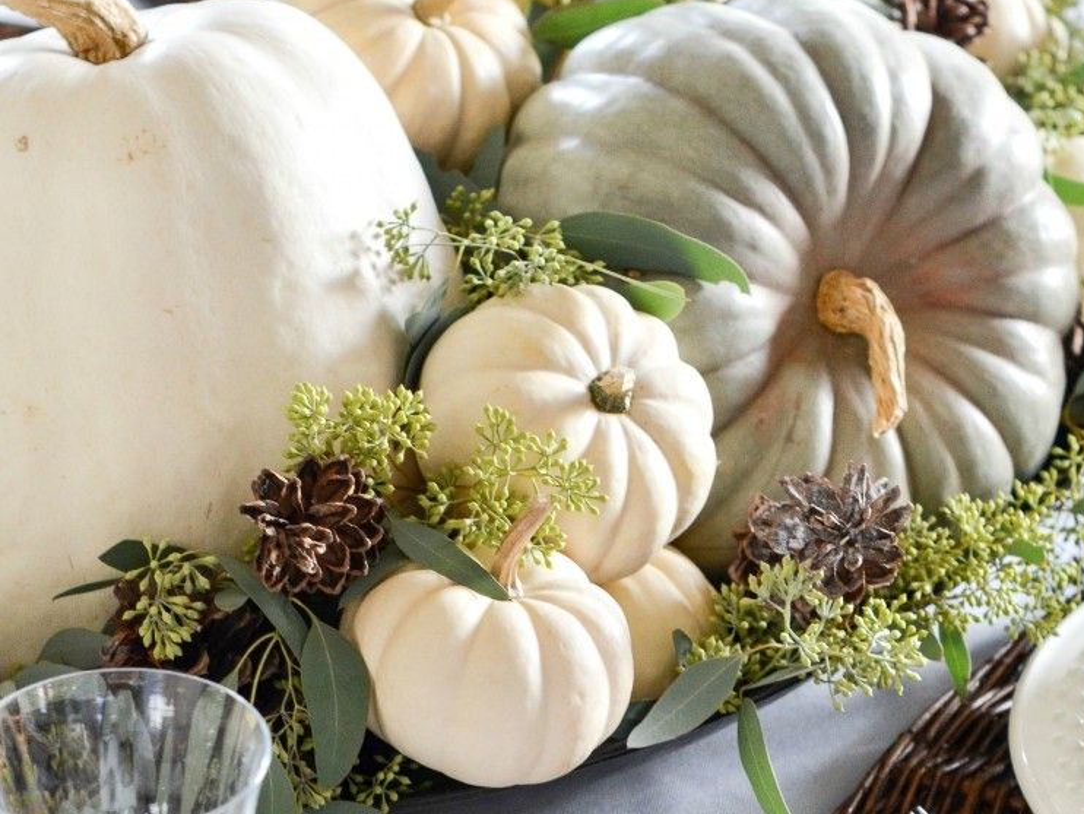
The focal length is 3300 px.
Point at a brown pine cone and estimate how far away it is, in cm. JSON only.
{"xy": [827, 529], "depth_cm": 115.4}
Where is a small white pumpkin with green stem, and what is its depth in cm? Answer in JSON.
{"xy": [586, 407], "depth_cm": 113.5}
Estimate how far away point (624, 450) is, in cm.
113.4
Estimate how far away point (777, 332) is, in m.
1.254
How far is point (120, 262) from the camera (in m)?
1.116
